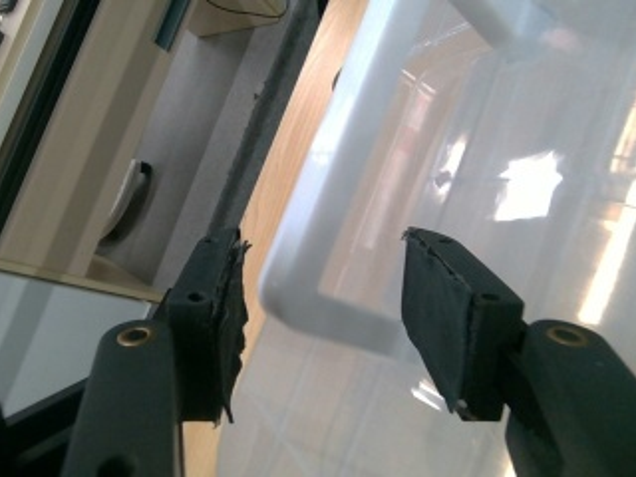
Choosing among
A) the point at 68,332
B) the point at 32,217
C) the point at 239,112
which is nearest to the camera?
the point at 32,217

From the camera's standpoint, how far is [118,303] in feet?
4.563

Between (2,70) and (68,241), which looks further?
(68,241)

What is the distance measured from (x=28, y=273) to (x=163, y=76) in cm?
74.5

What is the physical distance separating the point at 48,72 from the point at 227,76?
3.148ft

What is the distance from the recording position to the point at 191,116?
1.805 metres

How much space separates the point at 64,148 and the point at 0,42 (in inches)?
13.20

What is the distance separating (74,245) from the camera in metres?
1.274

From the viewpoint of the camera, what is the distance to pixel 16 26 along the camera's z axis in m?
1.073

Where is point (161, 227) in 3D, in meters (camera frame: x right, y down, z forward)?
(-0.636, -0.045, 1.703)

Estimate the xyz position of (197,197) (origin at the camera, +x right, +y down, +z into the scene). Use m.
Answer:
(-0.462, -0.156, 1.616)

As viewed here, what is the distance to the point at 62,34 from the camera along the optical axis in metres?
0.855

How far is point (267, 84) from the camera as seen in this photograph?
5.107ft

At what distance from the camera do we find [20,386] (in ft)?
3.965

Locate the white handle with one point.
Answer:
(324, 239)

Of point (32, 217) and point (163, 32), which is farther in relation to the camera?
point (163, 32)

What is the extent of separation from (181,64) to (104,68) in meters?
0.816

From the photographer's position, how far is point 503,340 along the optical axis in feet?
0.249
